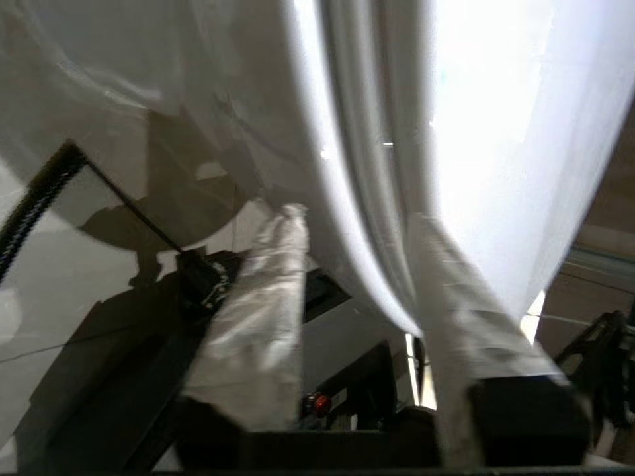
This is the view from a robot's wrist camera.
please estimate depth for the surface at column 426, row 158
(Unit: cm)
It's 16 centimeters away.
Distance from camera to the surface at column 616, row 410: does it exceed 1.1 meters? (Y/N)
N
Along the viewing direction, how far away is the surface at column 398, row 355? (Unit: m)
0.64 meters.
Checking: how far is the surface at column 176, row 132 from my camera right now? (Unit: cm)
60 centimeters.
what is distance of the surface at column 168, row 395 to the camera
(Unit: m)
It's 0.41 meters away.
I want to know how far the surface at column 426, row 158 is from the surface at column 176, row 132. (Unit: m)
0.51 meters
